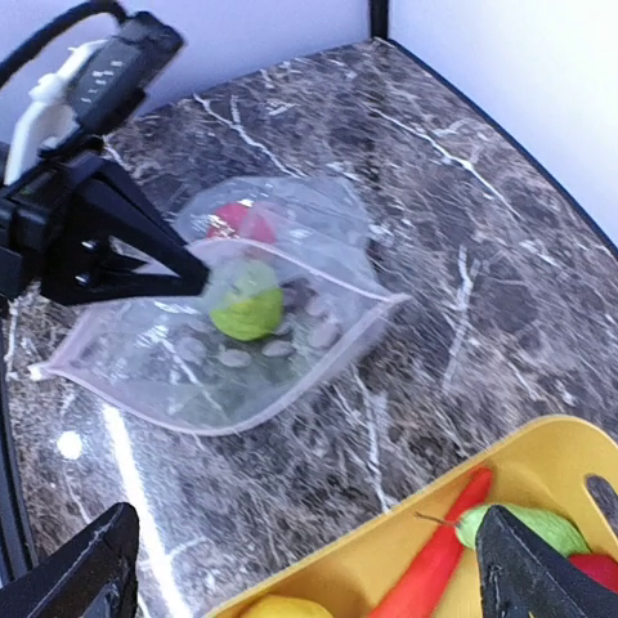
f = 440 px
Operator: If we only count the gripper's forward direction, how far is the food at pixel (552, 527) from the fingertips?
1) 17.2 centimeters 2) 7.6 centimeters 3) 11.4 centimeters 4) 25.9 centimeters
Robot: 3
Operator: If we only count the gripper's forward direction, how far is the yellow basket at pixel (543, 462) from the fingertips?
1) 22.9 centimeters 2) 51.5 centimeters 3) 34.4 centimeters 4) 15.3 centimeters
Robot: 4
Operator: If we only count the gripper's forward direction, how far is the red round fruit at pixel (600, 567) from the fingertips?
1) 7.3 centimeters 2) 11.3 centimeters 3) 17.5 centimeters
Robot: 1
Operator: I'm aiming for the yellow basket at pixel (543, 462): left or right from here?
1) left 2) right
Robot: 2
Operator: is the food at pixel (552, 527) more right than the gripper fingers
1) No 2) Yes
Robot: 2
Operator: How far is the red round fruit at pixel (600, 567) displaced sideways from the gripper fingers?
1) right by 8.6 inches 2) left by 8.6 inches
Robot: 1
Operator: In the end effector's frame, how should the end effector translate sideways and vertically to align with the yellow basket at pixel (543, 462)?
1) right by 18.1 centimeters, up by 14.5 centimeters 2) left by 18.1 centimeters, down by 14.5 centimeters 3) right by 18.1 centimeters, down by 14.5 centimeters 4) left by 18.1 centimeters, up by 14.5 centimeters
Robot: 3
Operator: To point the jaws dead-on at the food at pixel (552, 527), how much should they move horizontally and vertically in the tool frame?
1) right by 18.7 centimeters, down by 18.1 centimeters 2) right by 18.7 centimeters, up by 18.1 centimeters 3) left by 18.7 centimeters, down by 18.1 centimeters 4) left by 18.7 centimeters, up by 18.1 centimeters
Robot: 1
